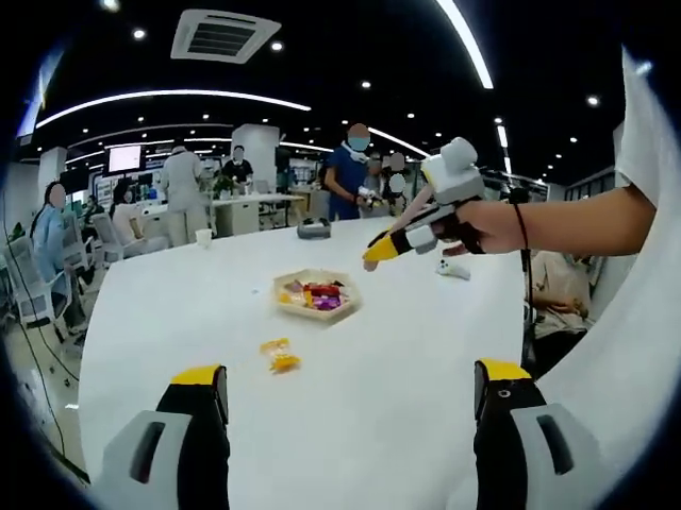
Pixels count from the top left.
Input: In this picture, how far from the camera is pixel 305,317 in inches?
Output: About 18.2 in
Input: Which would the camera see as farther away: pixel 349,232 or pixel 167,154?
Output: Pixel 167,154
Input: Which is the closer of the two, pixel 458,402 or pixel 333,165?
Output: Pixel 458,402
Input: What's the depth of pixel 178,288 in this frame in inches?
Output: About 19.4 in
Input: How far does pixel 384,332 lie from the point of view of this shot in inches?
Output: About 17.1 in
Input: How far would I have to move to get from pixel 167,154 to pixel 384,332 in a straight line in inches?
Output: About 272.9 in
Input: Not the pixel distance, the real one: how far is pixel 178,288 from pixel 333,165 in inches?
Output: About 59.5 in
